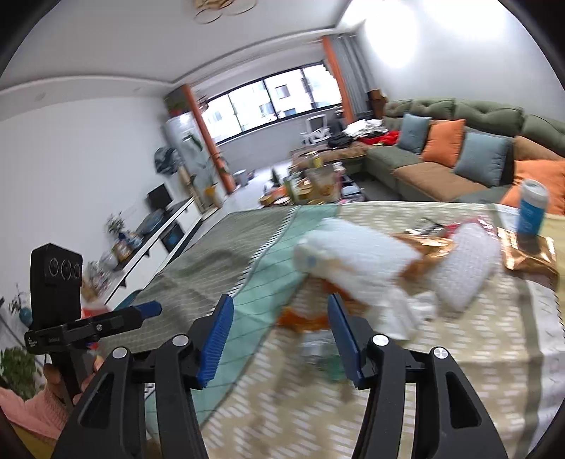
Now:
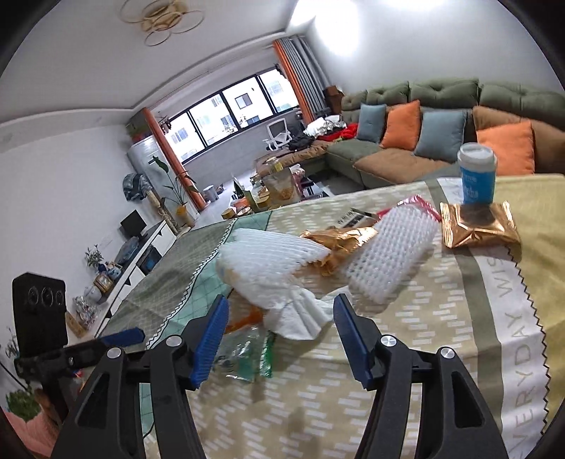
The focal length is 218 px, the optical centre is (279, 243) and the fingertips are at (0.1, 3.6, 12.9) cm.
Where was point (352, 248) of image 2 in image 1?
[437, 256]
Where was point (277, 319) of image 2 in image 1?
[377, 317]
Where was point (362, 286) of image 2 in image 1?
[446, 293]
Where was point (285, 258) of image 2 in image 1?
[392, 257]
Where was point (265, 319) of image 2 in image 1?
[366, 316]
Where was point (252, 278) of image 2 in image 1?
[364, 271]
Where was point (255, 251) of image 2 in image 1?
[362, 245]
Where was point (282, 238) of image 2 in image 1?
[383, 237]
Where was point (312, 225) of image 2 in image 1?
[385, 226]
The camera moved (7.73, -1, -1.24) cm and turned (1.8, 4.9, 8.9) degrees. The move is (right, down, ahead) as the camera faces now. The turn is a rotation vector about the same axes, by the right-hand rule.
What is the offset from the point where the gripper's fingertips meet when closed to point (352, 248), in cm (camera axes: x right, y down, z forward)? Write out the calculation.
Same point in image 1: (437, 256)
Lens distortion: too large to triangulate
Depth by eye ≈ 20.6 cm
Right of the camera ≈ 7.2 cm
Down from the camera ≈ 0.5 cm
Offset = (right, down, depth) - fingertips = (7.2, 0.5, 20.6) - (0.1, 3.6, 12.9) = (7.1, -3.1, 7.7) cm
Between the fingers? no
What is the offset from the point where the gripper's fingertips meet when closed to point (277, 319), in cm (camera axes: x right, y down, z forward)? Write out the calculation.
Same point in image 1: (377, 317)
Lens distortion: too large to triangulate
Depth by eye ≈ 17.1 cm
Right of the camera ≈ -0.2 cm
Down from the camera ≈ 6.2 cm
Offset = (right, down, depth) - fingertips = (-0.2, 6.2, 17.1) - (0.1, 3.6, 12.9) = (-0.3, 2.6, 4.2) cm
Between the fingers? no
